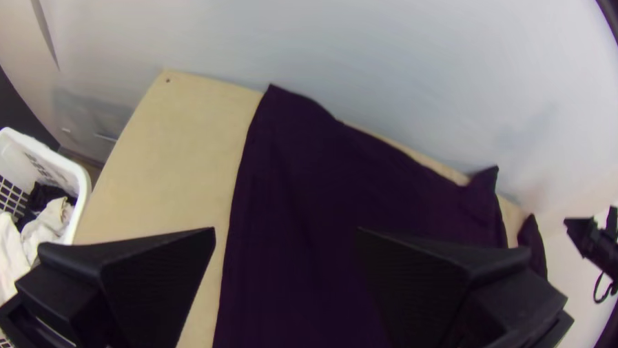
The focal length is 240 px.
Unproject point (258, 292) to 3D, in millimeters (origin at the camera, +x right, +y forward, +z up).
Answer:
(-56, 247, -138)

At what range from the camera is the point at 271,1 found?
23.8 centimetres

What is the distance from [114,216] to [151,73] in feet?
0.902

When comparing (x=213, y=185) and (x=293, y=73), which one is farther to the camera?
(x=293, y=73)

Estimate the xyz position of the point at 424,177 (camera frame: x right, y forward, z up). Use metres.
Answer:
(0.217, 0.410, -0.006)

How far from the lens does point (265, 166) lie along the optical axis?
1.048ft

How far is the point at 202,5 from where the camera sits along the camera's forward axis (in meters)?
0.236

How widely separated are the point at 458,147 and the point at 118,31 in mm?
705

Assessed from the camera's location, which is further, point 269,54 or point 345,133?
point 345,133

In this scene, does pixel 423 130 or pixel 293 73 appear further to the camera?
pixel 423 130

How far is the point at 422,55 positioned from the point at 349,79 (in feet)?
0.402

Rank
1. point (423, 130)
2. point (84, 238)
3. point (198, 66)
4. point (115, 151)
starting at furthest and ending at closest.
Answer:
point (423, 130) → point (198, 66) → point (115, 151) → point (84, 238)

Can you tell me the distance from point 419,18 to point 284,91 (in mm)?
243

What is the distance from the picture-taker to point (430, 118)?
395 mm

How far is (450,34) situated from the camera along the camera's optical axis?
0.240 m

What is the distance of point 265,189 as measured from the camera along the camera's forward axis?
0.307 m

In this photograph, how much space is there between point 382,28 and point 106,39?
1.507 feet

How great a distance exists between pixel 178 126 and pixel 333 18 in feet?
0.867

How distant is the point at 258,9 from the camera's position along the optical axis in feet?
0.816

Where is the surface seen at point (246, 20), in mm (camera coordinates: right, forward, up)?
(-79, 263, 208)

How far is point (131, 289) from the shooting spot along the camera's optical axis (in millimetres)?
44

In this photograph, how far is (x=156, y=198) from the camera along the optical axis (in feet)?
0.847

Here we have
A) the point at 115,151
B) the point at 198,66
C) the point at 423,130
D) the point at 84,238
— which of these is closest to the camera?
the point at 84,238
